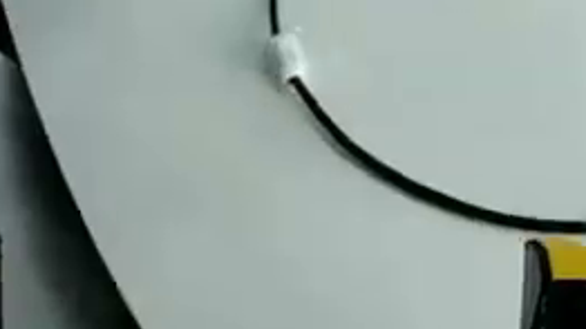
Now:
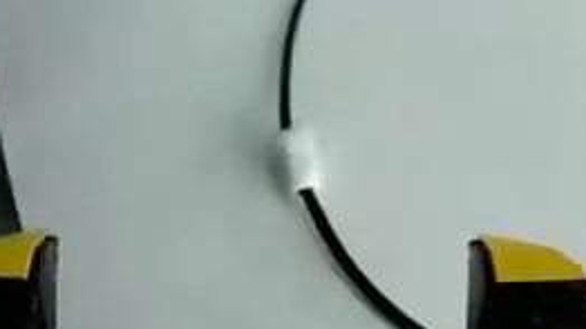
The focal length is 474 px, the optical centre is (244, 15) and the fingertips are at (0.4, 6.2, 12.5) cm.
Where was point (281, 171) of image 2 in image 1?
[273, 67]
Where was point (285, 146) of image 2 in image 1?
[275, 47]
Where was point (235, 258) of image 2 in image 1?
[240, 136]
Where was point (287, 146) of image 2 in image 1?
[277, 46]
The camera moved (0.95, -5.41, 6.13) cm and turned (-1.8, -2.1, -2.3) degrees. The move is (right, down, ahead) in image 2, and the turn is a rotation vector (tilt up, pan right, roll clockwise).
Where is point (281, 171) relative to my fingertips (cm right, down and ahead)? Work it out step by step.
Match in image 1: (273, 67)
Lens distortion: small
With the camera's turn undone = (273, 67) rotated by (1.8, 2.1, 2.3) degrees = (289, 54)
Disparity in y = 54 - 171 = -117 px
Pixels from centre = 54 - 15 = 39 px
Depth = (focal length * move down - pixels from centre * move ahead) / disparity = (474 * (-5.41) - 39 * 6.13) / (-117) = (-2564.34 - 239.07) / (-117) = -2803.41 / (-117) = 24.0 cm
Right of the camera ≈ 1.9 cm
Down from the camera ≈ 8.2 cm
From the fingertips = (right, down, depth) - fingertips = (1.9, 8.2, 24.0) - (0.4, 6.2, 12.5) = (1.5, 2.0, 11.5) cm
Between the fingers? no
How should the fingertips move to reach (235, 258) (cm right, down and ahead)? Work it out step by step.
Match in image 1: (240, 136)
Lens distortion: too large to triangulate
Depth ≈ 20.2 cm
Right of the camera ≈ -0.4 cm
Down from the camera ≈ 11.4 cm
From the fingertips = (right, down, depth) - fingertips = (-0.4, 11.4, 20.2) - (0.4, 6.2, 12.5) = (-0.8, 5.2, 7.7) cm
Between the fingers? no
